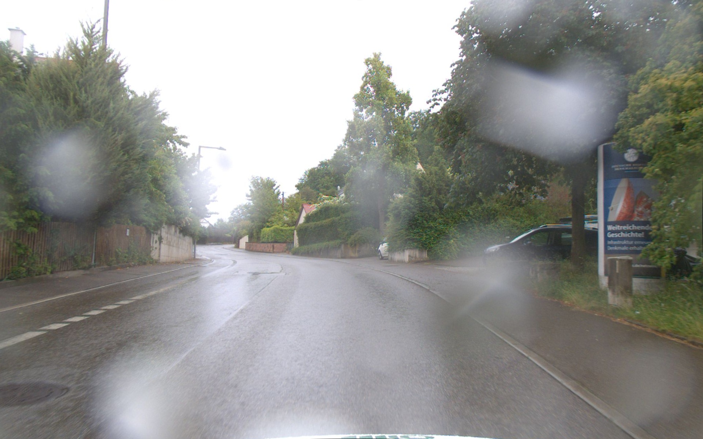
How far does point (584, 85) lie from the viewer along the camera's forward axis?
12554 mm

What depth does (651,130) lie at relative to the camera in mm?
8190

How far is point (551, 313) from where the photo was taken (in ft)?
31.6

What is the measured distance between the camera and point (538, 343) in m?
7.29

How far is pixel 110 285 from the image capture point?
546 inches

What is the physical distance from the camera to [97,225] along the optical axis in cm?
1670

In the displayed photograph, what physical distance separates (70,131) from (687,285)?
12821mm

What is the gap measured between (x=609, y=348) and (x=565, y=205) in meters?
32.5

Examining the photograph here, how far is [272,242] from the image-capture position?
79.8 m

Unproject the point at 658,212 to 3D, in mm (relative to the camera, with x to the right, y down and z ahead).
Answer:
(4822, -62, 9469)

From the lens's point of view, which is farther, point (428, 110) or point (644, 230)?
point (428, 110)

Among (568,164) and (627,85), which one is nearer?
(627,85)

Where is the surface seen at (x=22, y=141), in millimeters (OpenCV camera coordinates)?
(-7692, -1627, 13585)

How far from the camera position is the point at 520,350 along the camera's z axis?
23.0ft

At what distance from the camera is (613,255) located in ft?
32.2

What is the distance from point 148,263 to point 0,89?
10197 mm

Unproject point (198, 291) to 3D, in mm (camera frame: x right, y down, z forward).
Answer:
(-3432, 1568, 12796)

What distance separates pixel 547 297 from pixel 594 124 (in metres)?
3.37

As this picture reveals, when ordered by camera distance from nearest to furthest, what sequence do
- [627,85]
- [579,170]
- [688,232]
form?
1. [688,232]
2. [627,85]
3. [579,170]

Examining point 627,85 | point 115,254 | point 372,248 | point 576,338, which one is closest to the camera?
point 576,338

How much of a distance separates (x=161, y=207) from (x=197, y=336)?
54.4ft

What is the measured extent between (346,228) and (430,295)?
1404 inches

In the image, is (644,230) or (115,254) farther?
(115,254)
